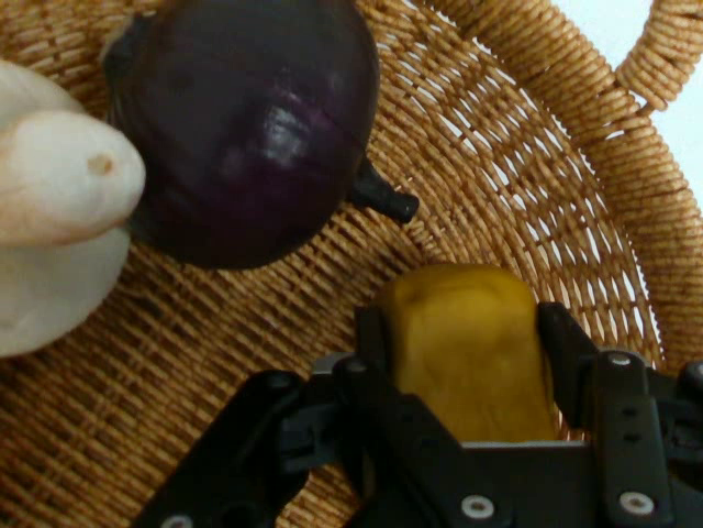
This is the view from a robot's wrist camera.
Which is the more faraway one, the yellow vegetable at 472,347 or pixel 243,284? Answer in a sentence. Checking the yellow vegetable at 472,347 against pixel 243,284, the farther from the camera turns out to be pixel 243,284.
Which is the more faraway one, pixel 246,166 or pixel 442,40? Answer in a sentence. Checking pixel 246,166 against pixel 442,40, the farther from the camera turns out to be pixel 442,40.
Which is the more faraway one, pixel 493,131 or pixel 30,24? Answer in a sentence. Checking pixel 493,131 against pixel 30,24, the farther from the camera turns out to be pixel 493,131.
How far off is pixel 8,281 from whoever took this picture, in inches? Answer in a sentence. The distance between the lens and pixel 8,281 is 5.6in.
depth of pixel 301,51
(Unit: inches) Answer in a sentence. Pixel 301,51 has a depth from the camera of 5.7in.
